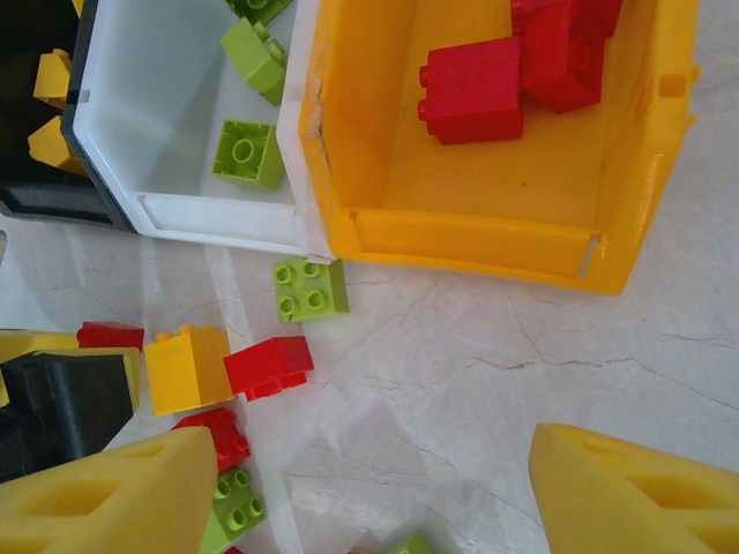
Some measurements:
What depth would a depth sensor at the camera report for pixel [662, 231]?

The distance between the lens and pixel [662, 231] is 19 cm.

How far does the white container at [173, 114] lie from the point of view of this shot?

The z-distance from the camera to the white container at [173, 114] is 25 cm.

Camera-to-pixel [162, 308] range?

Seen from the camera, pixel [162, 308] lies at a depth of 28 cm.

Estimate the distance between the camera and the orange container at [462, 236].

From the look of it, the orange container at [462, 236] is 18 cm from the camera.

What's the depth of pixel [47, 35] in this frame?

Seen from the camera, pixel [47, 35] lies at a depth of 30 cm.

Estimate depth: pixel [340, 521].

Pixel [340, 521] lies at roughly 23 cm from the camera.

Is pixel [626, 528] further back in the scene than pixel [277, 161]? Return a boolean.

false

How far does the camera sit from pixel [211, 29]?

The picture puts pixel [211, 29] at a depth of 27 cm.

